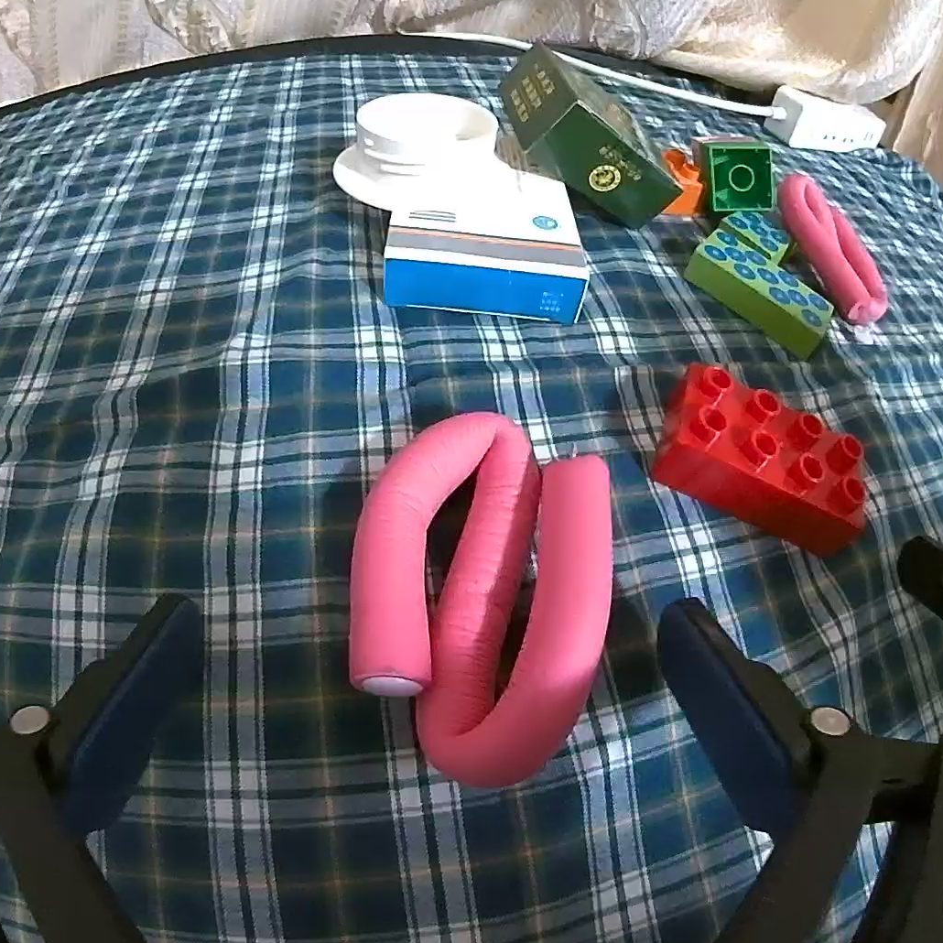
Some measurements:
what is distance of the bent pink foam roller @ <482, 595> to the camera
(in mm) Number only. 107
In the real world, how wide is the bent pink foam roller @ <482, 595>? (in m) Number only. 0.049
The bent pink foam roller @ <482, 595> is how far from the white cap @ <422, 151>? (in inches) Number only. 5.4
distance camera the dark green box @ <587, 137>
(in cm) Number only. 17.8
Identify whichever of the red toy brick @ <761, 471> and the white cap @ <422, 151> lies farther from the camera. white cap
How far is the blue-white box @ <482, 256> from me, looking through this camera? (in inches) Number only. 6.5
